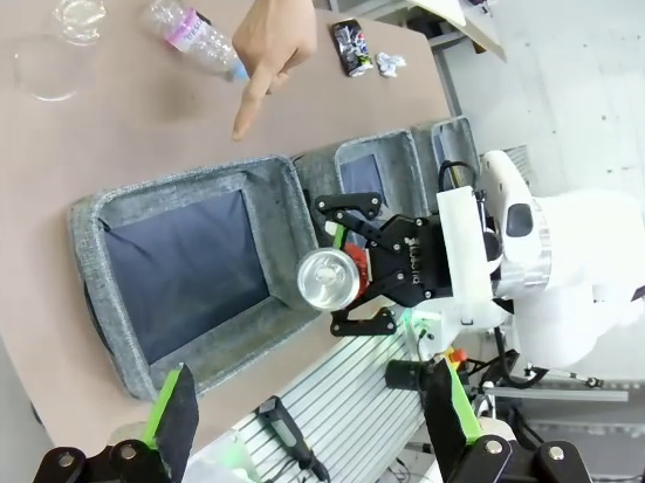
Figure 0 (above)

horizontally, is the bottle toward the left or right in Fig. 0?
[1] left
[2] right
1
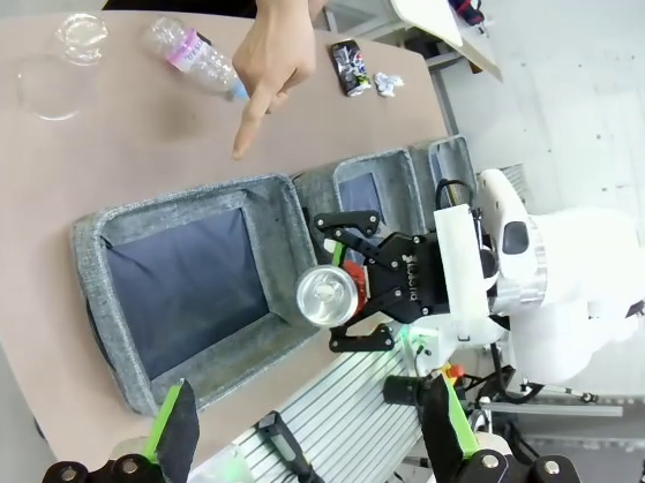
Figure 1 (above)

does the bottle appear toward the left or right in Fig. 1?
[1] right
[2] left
2
